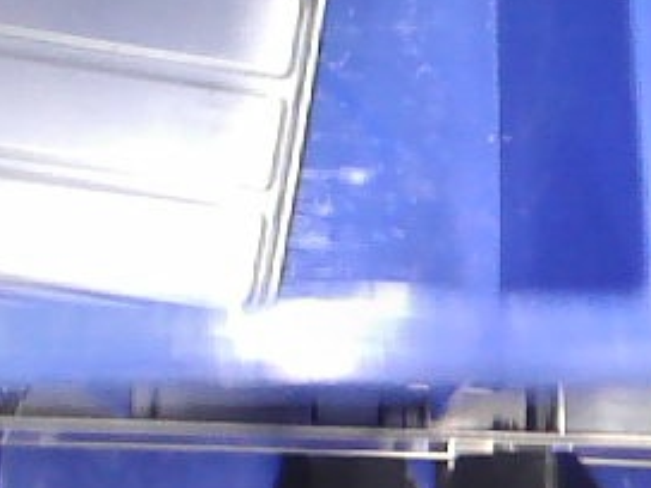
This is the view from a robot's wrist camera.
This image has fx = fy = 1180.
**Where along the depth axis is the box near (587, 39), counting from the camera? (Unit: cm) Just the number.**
29.9

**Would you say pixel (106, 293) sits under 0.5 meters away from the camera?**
Yes.

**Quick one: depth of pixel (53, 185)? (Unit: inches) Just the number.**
15.0

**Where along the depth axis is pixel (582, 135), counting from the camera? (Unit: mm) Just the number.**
304

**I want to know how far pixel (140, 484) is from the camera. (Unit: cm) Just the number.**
85.3

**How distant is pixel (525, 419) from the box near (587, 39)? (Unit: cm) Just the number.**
12.7

